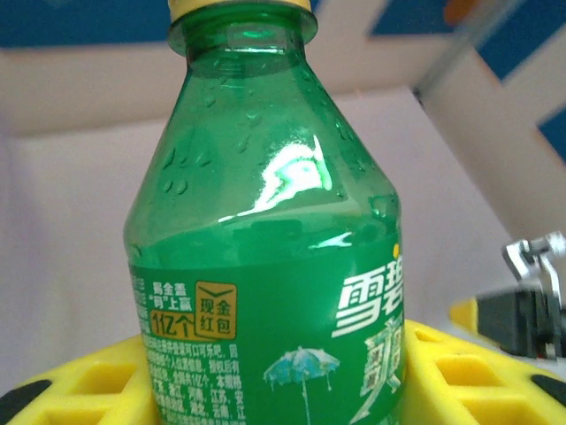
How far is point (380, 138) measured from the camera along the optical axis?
71.2 centimetres

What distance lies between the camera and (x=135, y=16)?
0.41m

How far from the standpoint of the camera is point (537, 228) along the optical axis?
2.367 feet

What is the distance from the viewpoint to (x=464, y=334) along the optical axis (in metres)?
0.56

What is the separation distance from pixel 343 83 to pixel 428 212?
1.026 ft

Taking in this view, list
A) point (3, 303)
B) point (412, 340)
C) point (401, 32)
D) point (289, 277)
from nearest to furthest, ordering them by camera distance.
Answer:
point (289, 277) < point (412, 340) < point (3, 303) < point (401, 32)

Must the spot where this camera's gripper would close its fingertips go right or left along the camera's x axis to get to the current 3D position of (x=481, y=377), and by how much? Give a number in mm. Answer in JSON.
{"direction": "right", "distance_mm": 38}

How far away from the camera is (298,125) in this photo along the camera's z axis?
62 millimetres

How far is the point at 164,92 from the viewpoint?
536mm

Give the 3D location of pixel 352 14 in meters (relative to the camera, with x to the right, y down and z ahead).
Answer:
(0.112, -0.320, 0.560)

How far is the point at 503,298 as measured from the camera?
1.114 ft

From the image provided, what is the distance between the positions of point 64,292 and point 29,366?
8.2 centimetres

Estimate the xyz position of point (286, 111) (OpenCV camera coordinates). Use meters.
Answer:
(0.000, -0.018, 0.063)

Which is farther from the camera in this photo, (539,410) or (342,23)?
(342,23)

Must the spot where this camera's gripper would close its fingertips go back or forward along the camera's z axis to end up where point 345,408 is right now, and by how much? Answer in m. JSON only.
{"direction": "back", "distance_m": 0.037}

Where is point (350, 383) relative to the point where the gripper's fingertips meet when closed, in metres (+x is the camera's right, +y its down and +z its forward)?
(0.009, -0.007, -0.037)

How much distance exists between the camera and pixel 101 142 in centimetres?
51.3

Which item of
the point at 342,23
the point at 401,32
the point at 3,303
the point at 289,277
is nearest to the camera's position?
the point at 289,277

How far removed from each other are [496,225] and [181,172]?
79.1cm

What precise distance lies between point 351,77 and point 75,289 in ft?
2.02

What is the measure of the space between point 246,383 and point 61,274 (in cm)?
45.4

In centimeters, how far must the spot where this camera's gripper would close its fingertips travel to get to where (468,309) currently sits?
32.7

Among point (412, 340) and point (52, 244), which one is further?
point (52, 244)

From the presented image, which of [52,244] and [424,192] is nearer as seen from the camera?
[52,244]

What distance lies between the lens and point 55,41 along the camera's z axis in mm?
399

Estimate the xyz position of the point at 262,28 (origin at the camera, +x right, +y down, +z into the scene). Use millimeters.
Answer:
(-4, -36, 67)

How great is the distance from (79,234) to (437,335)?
474mm
